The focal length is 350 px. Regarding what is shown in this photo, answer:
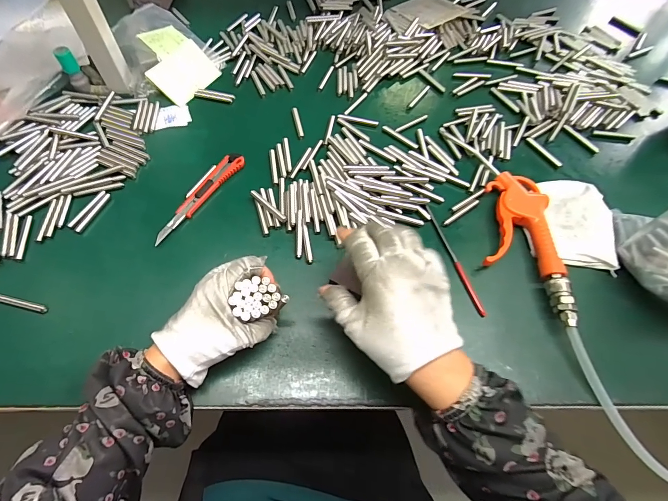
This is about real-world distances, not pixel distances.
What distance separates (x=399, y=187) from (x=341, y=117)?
14.8 cm

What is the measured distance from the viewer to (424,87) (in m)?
0.56

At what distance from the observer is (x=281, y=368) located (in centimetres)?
33.4

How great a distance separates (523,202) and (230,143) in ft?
1.25

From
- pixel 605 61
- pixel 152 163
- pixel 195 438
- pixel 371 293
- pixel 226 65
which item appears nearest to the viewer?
pixel 371 293

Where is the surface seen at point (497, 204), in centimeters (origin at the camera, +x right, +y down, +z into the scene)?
(19.8, -5.6, 44.6)

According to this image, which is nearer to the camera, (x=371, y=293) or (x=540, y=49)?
(x=371, y=293)

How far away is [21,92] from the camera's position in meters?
0.48

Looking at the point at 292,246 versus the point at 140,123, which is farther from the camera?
the point at 140,123

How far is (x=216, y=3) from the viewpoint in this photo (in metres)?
0.64

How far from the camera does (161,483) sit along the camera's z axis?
17.20 inches

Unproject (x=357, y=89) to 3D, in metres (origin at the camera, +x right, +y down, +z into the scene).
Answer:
(0.034, -0.251, 0.541)

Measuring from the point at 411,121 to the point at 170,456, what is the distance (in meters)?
0.58

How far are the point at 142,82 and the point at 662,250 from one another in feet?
2.24

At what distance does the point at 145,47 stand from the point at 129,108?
98mm

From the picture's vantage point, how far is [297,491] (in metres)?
0.45

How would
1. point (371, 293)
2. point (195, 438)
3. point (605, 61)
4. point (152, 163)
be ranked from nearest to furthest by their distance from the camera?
point (371, 293) < point (152, 163) < point (195, 438) < point (605, 61)

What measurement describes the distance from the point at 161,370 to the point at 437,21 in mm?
695

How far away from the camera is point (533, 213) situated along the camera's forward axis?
42.5 centimetres

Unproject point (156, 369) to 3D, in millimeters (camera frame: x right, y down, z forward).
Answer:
(-145, 96, 271)

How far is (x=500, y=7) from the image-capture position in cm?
69.7

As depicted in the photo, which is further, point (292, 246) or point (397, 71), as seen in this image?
point (397, 71)

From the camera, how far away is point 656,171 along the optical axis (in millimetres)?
565
